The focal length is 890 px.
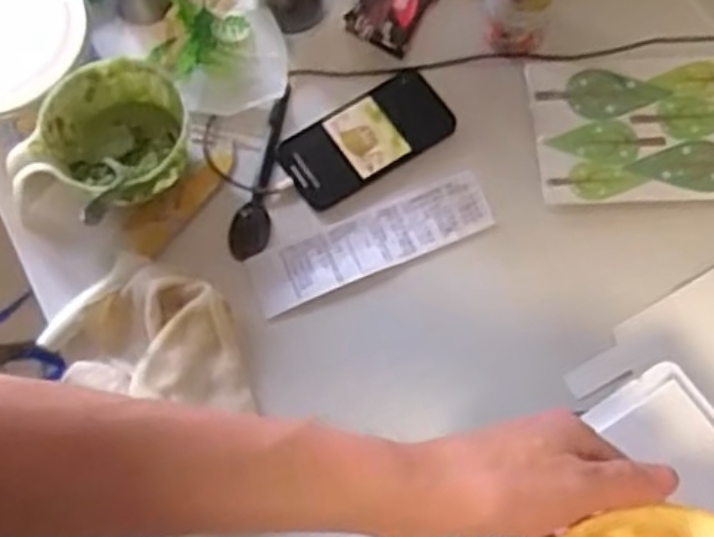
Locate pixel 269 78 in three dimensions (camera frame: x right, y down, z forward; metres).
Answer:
(-0.077, -0.166, 0.780)

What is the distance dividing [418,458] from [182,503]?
0.339 ft

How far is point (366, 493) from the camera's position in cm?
38.7

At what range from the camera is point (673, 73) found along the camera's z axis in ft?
2.598

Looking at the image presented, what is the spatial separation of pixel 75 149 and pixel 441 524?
1.587 feet

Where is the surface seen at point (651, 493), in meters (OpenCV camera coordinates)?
(0.141, 0.108, 0.432)

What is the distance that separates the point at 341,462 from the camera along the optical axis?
38.4cm

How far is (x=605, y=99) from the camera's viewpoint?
0.784 meters

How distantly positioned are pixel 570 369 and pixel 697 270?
0.443 feet

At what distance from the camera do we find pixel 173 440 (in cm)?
37.2

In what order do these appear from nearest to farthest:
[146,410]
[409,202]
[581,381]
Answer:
[146,410] → [581,381] → [409,202]

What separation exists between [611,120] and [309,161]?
26.4 centimetres

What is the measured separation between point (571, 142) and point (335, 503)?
1.558 feet

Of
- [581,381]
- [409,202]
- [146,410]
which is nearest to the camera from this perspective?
[146,410]

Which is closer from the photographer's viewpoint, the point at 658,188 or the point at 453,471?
the point at 453,471

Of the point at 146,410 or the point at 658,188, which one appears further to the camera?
the point at 658,188

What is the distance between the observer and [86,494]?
365 millimetres

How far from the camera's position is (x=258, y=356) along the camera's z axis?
700 millimetres

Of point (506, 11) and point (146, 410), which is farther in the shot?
point (506, 11)

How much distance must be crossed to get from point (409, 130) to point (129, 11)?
0.290 m

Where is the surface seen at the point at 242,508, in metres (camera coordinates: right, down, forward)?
(-0.049, 0.103, 0.384)

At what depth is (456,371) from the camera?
2.288 ft

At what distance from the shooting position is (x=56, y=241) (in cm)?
74.9
